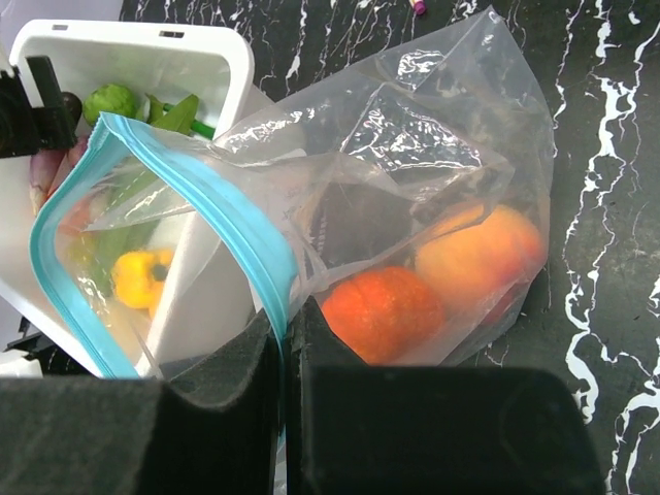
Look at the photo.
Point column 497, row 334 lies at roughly 35.4 centimetres from the camera.
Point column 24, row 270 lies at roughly 53.8 centimetres from the camera.
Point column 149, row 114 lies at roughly 59.6 centimetres from the camera.
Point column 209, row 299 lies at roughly 39.9 centimetres from the camera.
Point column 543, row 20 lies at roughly 38.3 centimetres from the camera.
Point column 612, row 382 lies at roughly 32.3 centimetres from the camera.
